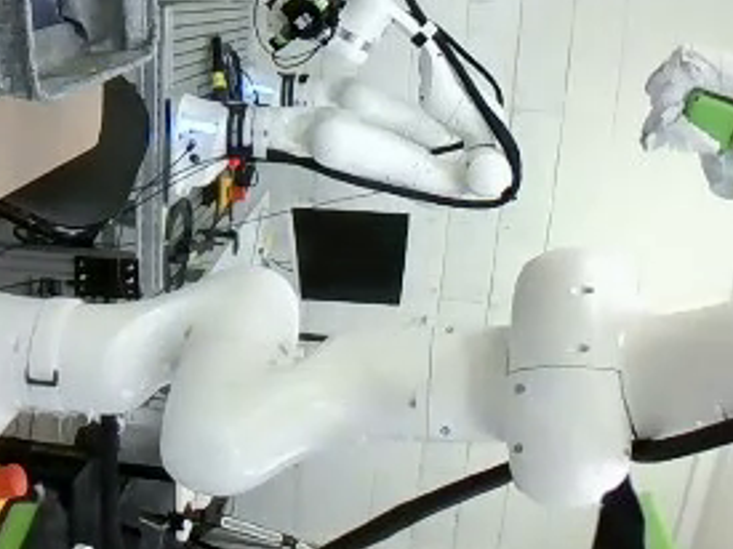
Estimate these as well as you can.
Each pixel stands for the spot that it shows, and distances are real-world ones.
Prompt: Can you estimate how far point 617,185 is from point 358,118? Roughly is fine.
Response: about 6 ft

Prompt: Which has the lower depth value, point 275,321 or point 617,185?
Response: point 275,321

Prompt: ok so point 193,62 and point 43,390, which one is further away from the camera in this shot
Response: point 193,62

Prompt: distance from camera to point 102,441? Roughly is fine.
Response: about 9 ft

